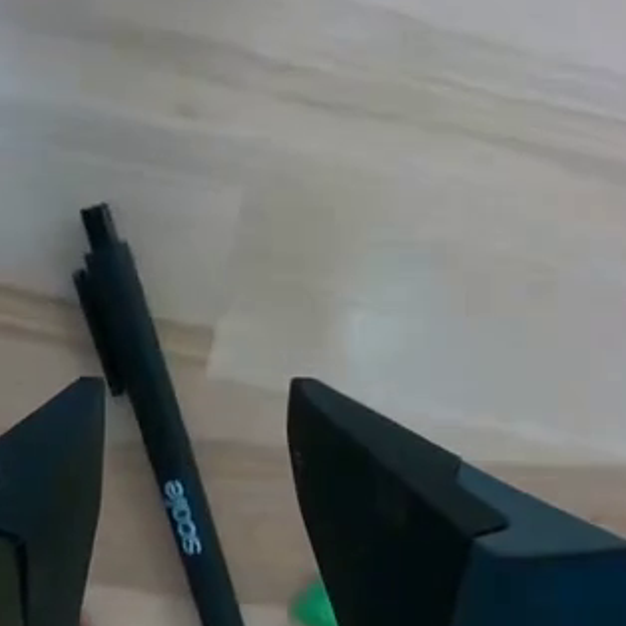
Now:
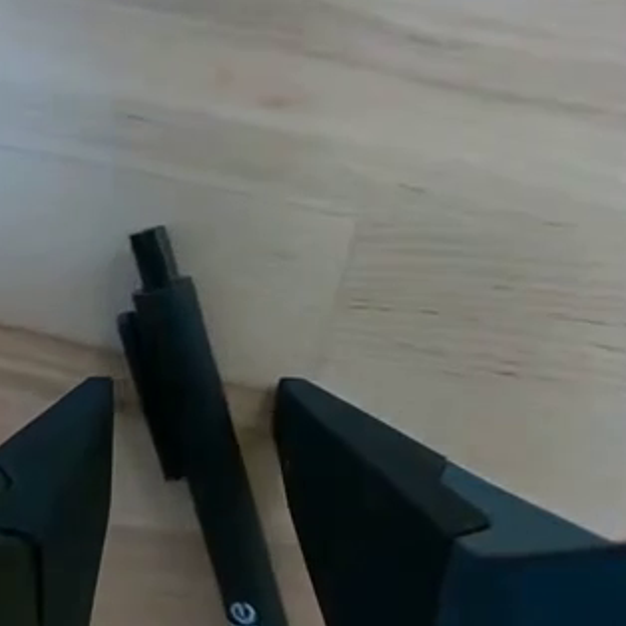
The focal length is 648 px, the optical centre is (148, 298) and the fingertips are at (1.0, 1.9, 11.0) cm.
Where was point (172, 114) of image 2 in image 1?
[107, 118]
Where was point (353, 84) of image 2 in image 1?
[240, 100]
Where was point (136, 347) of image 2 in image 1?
[88, 297]
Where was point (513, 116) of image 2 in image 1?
[349, 123]
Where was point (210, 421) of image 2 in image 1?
[146, 354]
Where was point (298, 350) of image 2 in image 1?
[206, 293]
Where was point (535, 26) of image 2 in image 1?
[359, 61]
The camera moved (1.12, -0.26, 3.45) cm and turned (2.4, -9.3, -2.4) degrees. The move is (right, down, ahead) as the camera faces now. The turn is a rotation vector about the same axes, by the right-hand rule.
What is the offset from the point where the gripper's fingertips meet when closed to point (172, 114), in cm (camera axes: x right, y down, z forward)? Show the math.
Match in image 1: (107, 118)
Lens distortion: small
Corrected for the turn = (107, 118) rotated by (-2.4, 9.3, 2.4) degrees = (219, 147)
Shift in x = 219 - 172 = 47 px
Pixels from centre = 219 - 148 = 71 px
Depth = (focal length * move right - pixels from centre * move ahead) / shift = (648 * 1.12 - 71 * 3.45) / 47 = (725.76 - 244.95) / 47 = 480.81 / 47 = 10.2 cm
Right of the camera = (x - centre x) * depth / focal length = (172 - 148) * 10.2 / 648 = 0.4 cm
Down from the camera = (y - centre y) * depth / focal length = (114 - 298) * 10.2 / 648 = -2.9 cm
From the fingertips = (right, down, depth) - fingertips = (0.4, -2.9, 10.2) - (1.0, 1.9, 11.0) = (-0.6, -4.8, -0.8) cm
Between the fingers? no
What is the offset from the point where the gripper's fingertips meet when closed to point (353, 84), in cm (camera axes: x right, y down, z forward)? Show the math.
Match in image 1: (240, 100)
Lens distortion: small
Corrected for the turn = (240, 100) rotated by (-2.4, 9.3, 2.4) degrees = (357, 129)
Shift in y = 129 - 84 = 45 px
Pixels from centre = 129 - 298 = -169 px
Depth = (focal length * move down - pixels from centre * move ahead) / shift = (648 * (-0.26) - (-169) * 3.45) / 45 = (-168.48 - (-583.05)) / 45 = 414.57 / 45 = 9.2 cm
Right of the camera = (x - centre x) * depth / focal length = (353 - 148) * 9.2 / 648 = 2.9 cm
Down from the camera = (y - centre y) * depth / focal length = (84 - 298) * 9.2 / 648 = -3.0 cm
From the fingertips = (right, down, depth) - fingertips = (2.9, -3.0, 9.2) - (1.0, 1.9, 11.0) = (1.9, -4.9, -1.8) cm
Between the fingers? no
